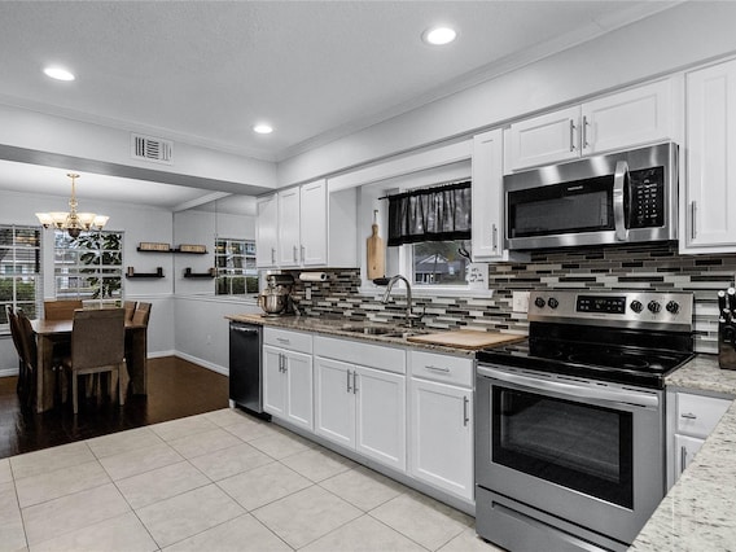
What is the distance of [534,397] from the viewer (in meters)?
2.08

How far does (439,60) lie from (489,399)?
1803 millimetres

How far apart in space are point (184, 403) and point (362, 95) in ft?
11.3

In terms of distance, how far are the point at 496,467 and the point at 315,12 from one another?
2255 mm

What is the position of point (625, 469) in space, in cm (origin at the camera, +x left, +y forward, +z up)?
(-99, 180, -75)

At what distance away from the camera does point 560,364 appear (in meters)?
1.98

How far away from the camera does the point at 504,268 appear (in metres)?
2.90

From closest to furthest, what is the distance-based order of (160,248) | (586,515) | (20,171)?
(586,515), (20,171), (160,248)

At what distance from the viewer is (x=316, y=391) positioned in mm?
3329

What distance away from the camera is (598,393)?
187 cm

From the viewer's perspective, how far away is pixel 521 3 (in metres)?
2.03

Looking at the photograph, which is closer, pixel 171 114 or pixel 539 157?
pixel 539 157

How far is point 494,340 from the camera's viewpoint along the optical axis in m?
2.60

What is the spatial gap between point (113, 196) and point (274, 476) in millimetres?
5151

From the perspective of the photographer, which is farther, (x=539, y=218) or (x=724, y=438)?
(x=539, y=218)

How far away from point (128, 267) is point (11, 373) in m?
2.01

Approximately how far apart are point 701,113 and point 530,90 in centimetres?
80

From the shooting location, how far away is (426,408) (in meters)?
2.56

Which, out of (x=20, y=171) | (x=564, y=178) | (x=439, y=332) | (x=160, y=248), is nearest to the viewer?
(x=564, y=178)

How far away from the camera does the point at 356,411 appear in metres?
3.00

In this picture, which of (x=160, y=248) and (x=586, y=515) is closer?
(x=586, y=515)

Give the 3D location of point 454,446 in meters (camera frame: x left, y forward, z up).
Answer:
(-0.45, 2.42, -0.88)

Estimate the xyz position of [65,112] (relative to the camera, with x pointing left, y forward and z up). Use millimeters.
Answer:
(2064, 3141, 1117)
